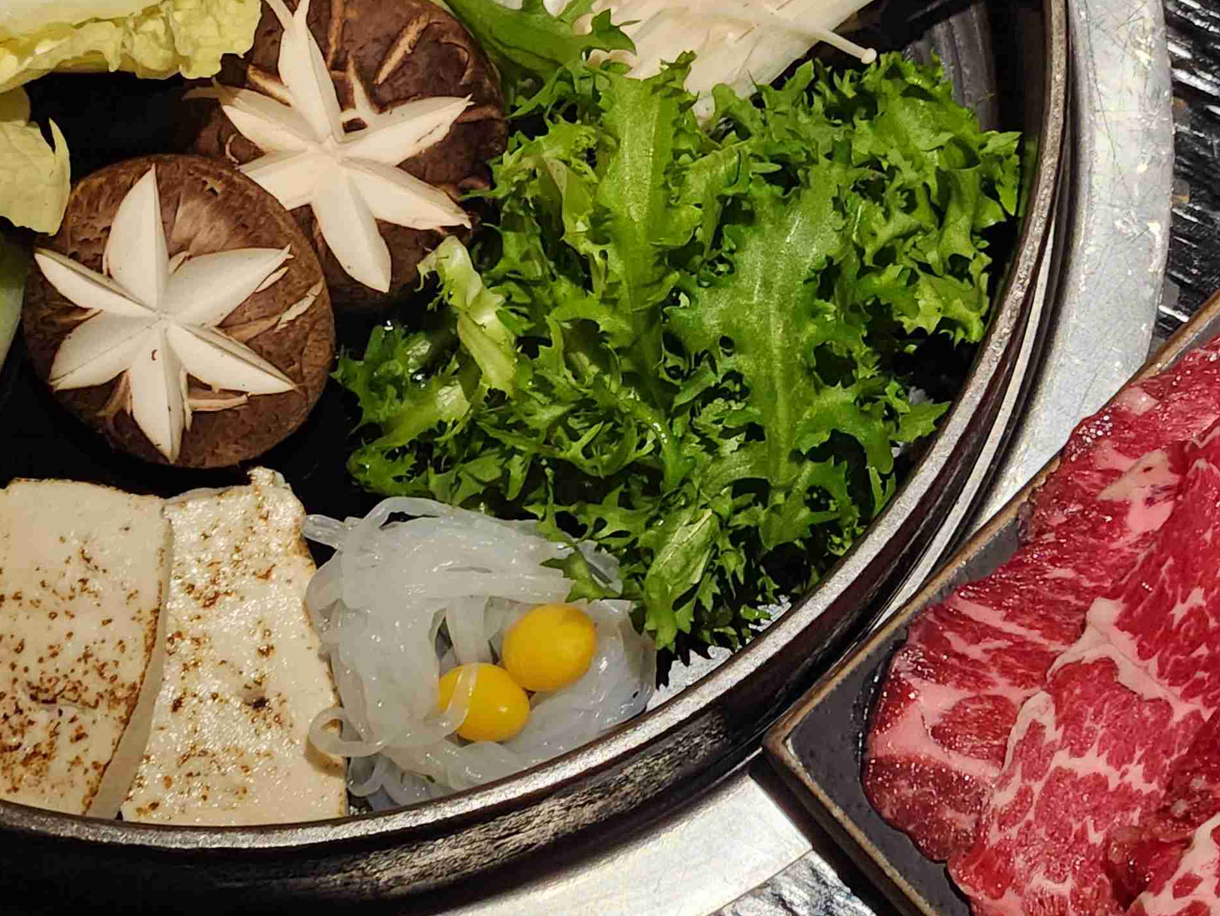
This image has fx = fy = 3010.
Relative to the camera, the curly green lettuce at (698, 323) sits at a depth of 0.486 meters.
